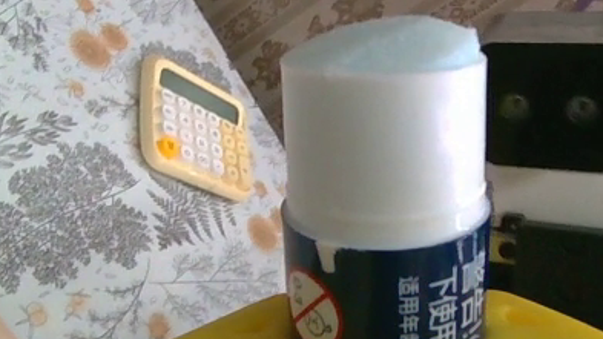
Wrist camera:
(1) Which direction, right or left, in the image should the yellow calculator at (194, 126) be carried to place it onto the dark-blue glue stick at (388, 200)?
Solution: right
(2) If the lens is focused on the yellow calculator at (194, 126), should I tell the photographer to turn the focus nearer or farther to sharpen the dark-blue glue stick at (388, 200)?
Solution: nearer
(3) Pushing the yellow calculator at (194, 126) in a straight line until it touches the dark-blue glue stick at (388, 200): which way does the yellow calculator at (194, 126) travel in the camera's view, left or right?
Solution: right
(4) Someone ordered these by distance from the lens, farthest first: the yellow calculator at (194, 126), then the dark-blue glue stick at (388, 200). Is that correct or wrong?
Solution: correct
